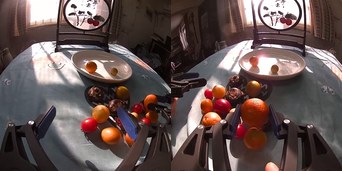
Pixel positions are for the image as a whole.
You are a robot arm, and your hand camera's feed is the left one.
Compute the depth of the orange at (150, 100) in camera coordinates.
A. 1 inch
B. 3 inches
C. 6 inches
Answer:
C.
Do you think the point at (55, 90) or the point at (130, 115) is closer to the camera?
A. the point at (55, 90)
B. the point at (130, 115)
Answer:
B.
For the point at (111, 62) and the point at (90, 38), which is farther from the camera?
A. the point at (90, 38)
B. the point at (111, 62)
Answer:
A.
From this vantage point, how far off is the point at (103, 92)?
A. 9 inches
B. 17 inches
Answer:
A.
